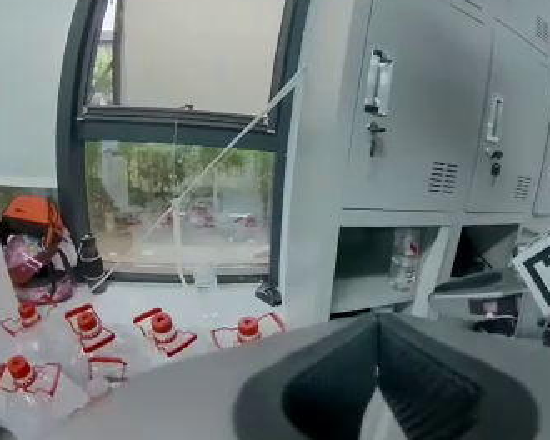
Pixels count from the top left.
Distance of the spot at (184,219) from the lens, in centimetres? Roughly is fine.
127 cm
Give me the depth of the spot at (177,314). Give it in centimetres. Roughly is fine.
102 cm
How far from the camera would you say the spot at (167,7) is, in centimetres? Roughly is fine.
96 cm
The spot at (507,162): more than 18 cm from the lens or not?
yes
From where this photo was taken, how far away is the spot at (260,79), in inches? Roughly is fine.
42 in
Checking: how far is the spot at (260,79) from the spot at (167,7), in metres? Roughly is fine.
0.57 m
